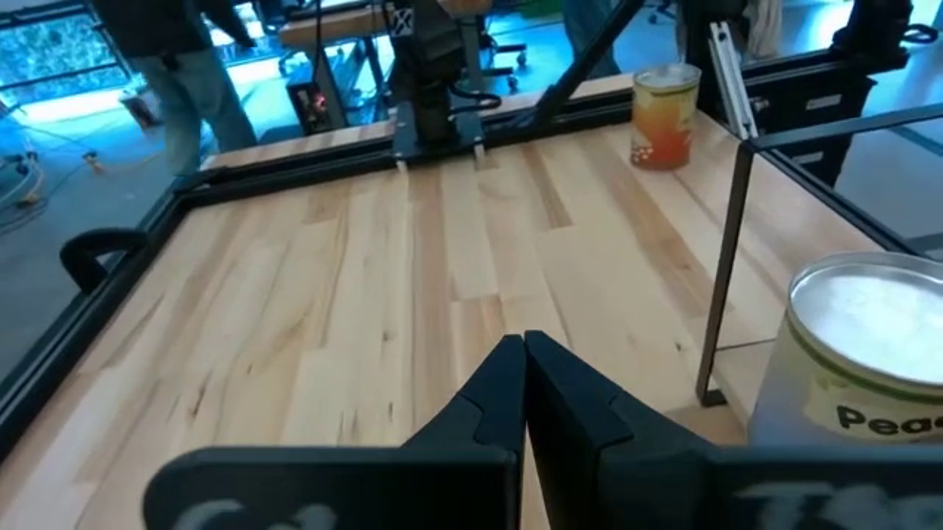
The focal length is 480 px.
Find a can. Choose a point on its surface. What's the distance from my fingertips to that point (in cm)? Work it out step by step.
Where the fingertips would meet: pixel (520, 352), depth ≈ 11.0 cm
Can: pixel (666, 83), depth ≈ 48.3 cm
Forward = object depth - fingertip depth = 48.3 - 11.0 = 37.3 cm
Right of the fingertips ≈ 18.4 cm
Down from the fingertips ≈ -20.9 cm
Total distance = sqrt(forward^2 + right^2 + down^2) = sqrt(37.3^2 + 18.4^2 + (-20.9)^2) = 46.5 cm
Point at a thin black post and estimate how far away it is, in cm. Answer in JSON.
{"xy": [709, 396], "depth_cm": 30.9}
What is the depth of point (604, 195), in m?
0.519
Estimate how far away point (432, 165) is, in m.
0.643
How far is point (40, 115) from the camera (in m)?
3.854
